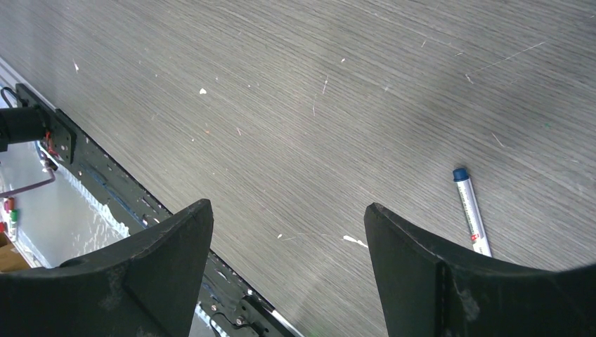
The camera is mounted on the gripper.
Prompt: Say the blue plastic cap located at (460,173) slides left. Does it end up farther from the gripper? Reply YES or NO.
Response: NO

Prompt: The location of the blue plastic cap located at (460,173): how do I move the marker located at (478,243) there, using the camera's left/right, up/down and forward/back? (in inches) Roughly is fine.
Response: 1 inch left, 2 inches up and 0 inches back

